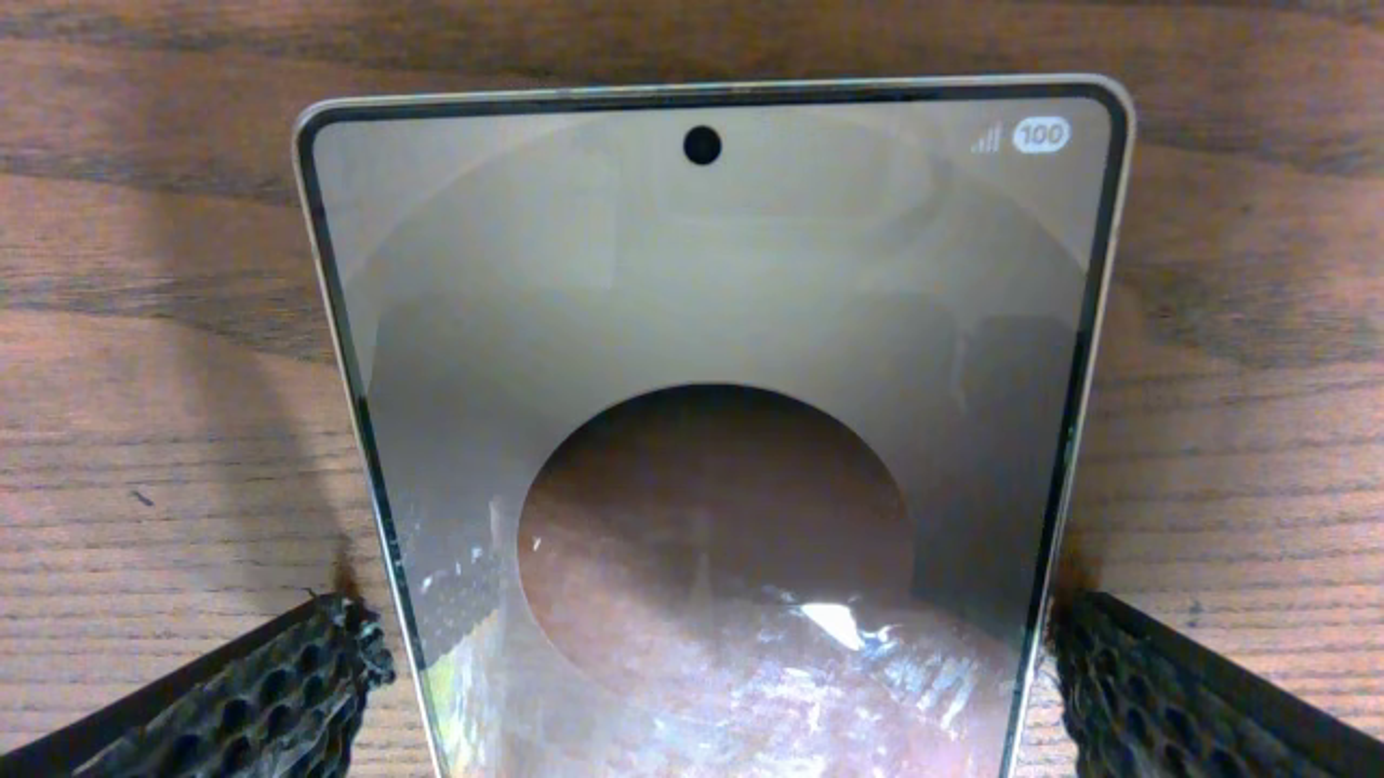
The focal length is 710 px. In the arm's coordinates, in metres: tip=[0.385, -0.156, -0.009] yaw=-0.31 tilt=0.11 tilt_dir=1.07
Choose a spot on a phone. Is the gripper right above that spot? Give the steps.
Phone: at (714, 303)
Going straight down, the gripper lands at: (690, 637)
Offset right in the image ≈ 0.002 m
Offset up in the image ≈ 0.047 m
Image right, in the arm's axes = (cos(yaw), sin(yaw)) = (cos(-0.31), sin(-0.31)) = (0.952, -0.305)
Image up, in the arm's axes = (-sin(yaw), cos(yaw)) = (0.305, 0.952)
Move = offset right * image right + offset up * image up = 0.002 * (0.952, -0.305) + 0.047 * (0.305, 0.952) = (0.016, 0.044) m
New position = tip + move = (0.385, -0.156) + (0.016, 0.044) = (0.401, -0.112) m
Length of the move = sqrt(0.016^2 + 0.044^2) = 0.047 m
Lined up (within 0.02 m)? 0.047 >= 0.02, so no
